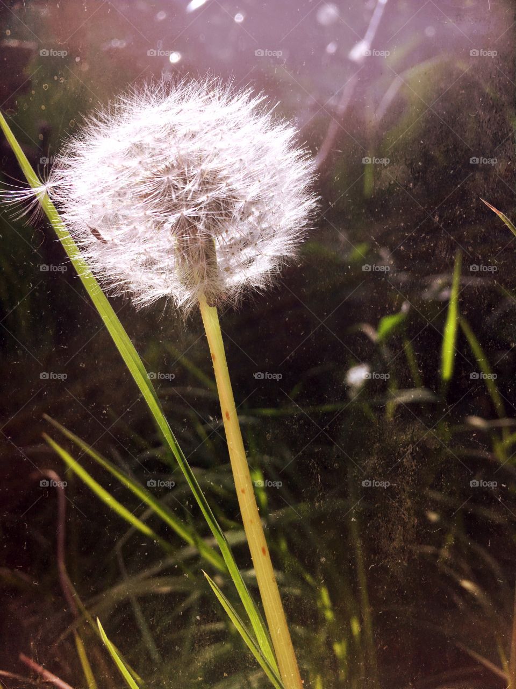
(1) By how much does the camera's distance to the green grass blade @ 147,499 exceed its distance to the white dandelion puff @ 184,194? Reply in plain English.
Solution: Depth difference is 2.7 cm.
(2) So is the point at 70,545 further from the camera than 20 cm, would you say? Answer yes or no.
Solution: No
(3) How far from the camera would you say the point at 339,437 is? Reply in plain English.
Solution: Roughly 12.9 cm from the viewpoint.
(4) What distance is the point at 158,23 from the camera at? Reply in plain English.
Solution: Around 12.7 cm.
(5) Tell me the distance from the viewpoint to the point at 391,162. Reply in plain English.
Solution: Its depth is about 12.9 cm.
